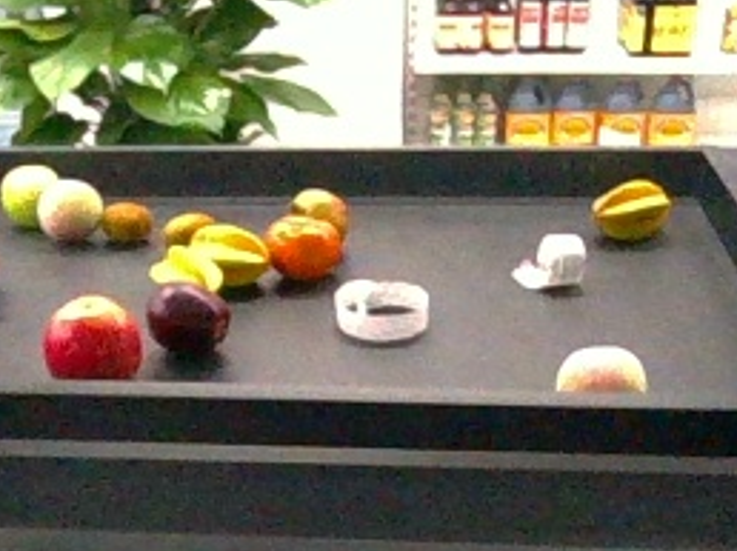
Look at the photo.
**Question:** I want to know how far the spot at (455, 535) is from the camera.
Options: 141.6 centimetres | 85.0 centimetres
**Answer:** 85.0 centimetres

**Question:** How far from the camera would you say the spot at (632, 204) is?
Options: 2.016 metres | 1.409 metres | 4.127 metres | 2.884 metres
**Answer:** 1.409 metres

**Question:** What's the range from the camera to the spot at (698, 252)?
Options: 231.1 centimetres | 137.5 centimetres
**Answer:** 137.5 centimetres

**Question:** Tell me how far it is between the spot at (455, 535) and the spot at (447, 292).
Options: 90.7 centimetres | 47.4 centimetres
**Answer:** 47.4 centimetres

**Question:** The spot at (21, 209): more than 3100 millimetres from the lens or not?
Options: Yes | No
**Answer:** No

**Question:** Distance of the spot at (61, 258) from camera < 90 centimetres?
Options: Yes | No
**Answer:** No

